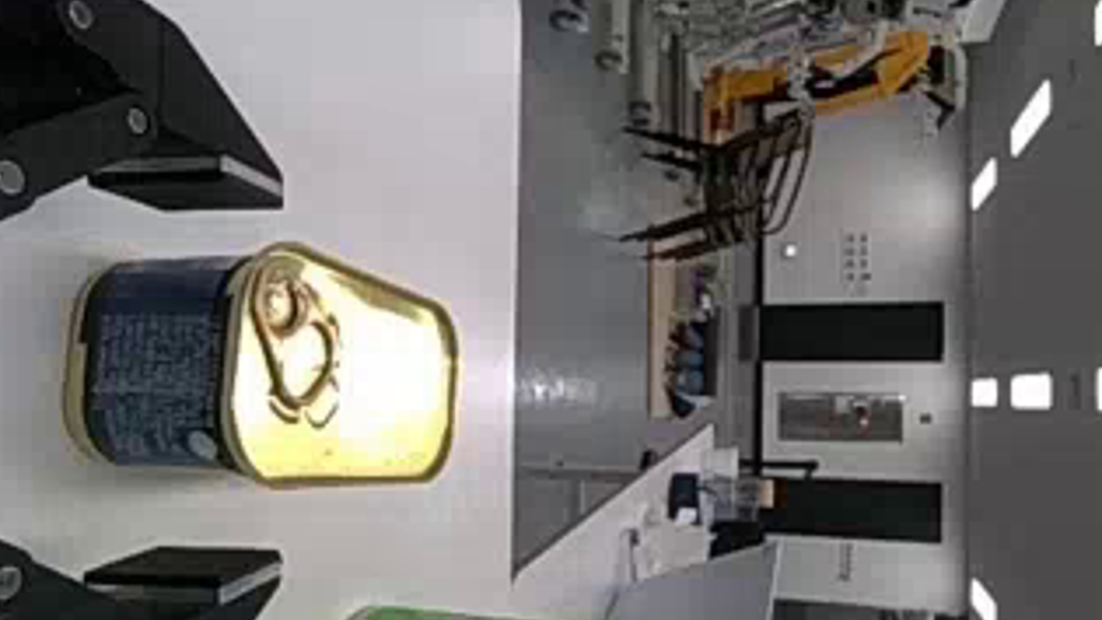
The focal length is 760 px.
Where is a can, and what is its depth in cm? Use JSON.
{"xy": [267, 366], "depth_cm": 16.8}
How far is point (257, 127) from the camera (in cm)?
23.0
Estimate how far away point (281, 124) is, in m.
0.241
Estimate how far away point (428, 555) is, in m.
0.333
